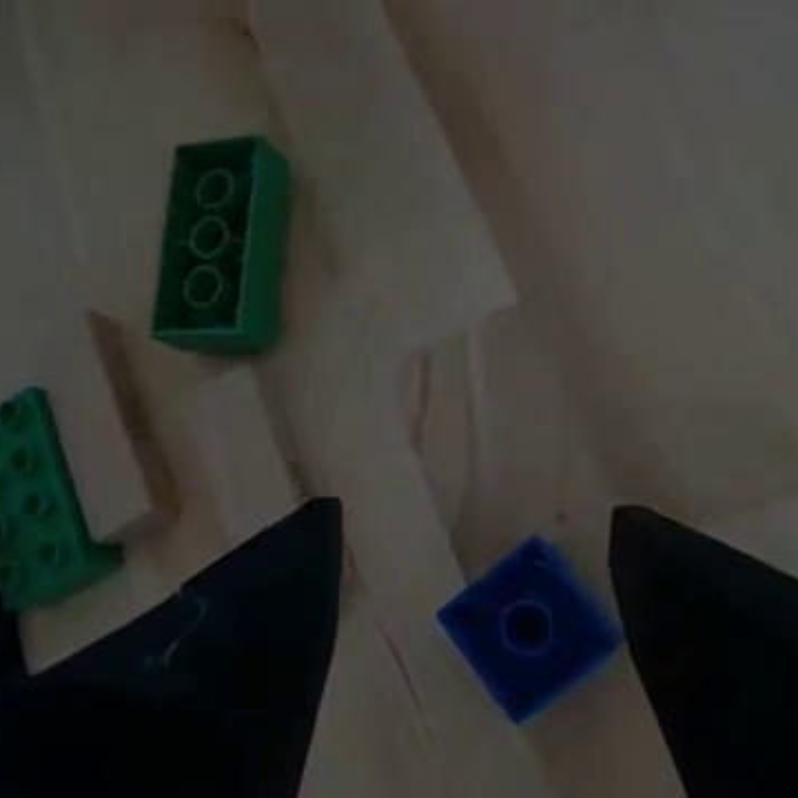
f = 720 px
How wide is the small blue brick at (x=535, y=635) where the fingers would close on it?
32 millimeters

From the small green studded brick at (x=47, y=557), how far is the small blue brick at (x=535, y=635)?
149 millimeters

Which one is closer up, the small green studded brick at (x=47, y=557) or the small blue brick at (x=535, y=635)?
the small blue brick

